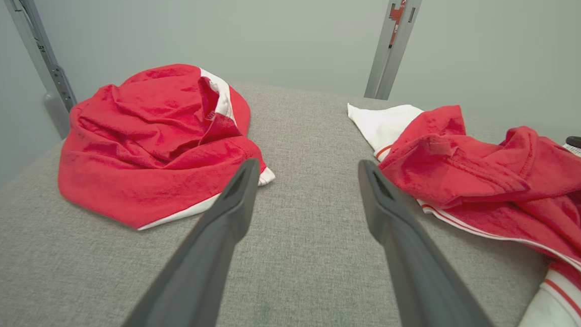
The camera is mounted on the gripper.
For the surface at (45,6) versus the surface at (186,185), the deeper object is the surface at (45,6).
The distance from the camera to the surface at (573,172) is 20.0 cm.
The image puts the surface at (146,67) at a depth of 73.8 cm.
The segment joining the surface at (287,58) and the surface at (146,67) has a length of 42.9 cm.
The z-distance from the camera to the surface at (287,58) is 68.8 cm.
In camera coordinates, the surface at (189,41) has a depth of 68.3 cm.
